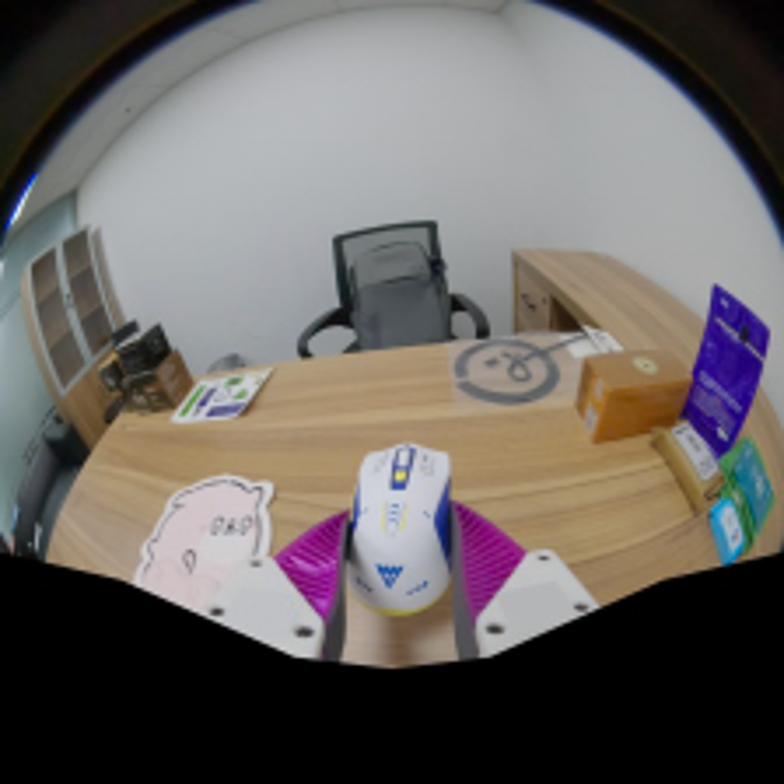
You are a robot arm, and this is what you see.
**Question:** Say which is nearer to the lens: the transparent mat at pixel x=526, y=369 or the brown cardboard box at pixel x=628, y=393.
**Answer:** The brown cardboard box.

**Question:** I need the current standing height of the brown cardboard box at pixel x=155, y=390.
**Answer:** 93 mm.

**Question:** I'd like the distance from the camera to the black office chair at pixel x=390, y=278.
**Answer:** 1009 mm.

